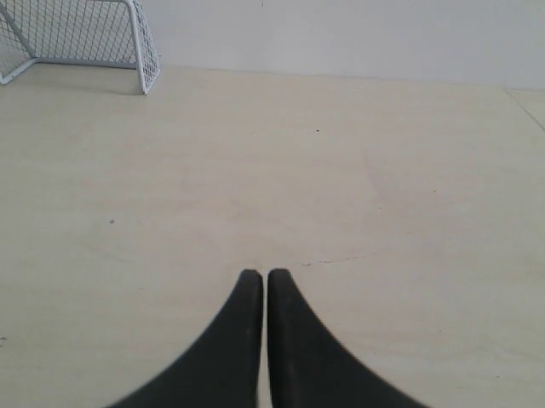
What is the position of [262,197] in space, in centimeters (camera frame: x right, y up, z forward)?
(-0.9, -1.1, 41.4)

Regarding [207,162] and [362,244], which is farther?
[207,162]

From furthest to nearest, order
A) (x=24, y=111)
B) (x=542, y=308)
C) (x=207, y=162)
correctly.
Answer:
(x=24, y=111)
(x=207, y=162)
(x=542, y=308)

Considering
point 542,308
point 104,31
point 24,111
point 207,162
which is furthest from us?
point 104,31

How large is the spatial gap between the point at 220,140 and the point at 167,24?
23.6 centimetres

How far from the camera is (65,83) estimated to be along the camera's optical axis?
1.925 feet

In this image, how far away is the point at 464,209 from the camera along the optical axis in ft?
1.36

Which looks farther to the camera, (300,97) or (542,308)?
(300,97)

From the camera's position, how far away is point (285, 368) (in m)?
0.07

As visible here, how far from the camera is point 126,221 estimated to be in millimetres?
377

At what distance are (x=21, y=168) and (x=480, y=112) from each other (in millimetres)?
569

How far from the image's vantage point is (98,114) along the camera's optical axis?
1.725ft

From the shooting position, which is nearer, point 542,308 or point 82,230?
point 542,308

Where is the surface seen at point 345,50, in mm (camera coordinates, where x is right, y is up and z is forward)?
(110, 202, 626)

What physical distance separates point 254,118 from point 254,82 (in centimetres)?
10.9

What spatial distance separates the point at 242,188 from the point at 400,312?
189mm

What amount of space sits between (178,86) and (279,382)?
57.4cm

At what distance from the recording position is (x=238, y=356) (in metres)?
0.07

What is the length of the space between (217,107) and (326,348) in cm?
50.4

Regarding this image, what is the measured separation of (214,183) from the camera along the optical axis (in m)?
0.43

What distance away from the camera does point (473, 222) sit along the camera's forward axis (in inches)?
15.76

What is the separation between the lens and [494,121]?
565mm

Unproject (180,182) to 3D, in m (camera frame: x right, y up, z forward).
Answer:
(-0.092, 0.004, 0.425)
